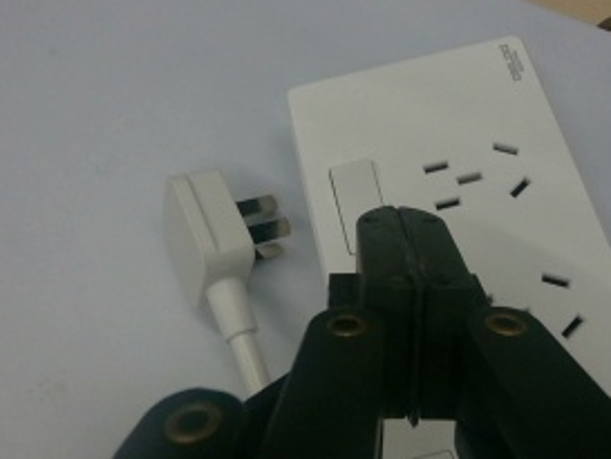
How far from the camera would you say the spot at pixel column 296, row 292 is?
169 millimeters
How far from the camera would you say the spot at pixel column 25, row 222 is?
194 millimeters
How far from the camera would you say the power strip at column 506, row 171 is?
144 millimeters
